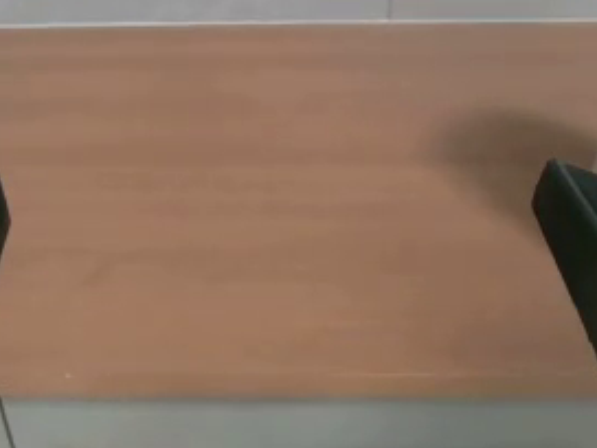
depth from camera for pixel x=207, y=104
Answer: 26.9 inches
depth from camera for pixel x=139, y=280
Answer: 18.3 inches
depth from camera for pixel x=534, y=51
Answer: 32.6 inches
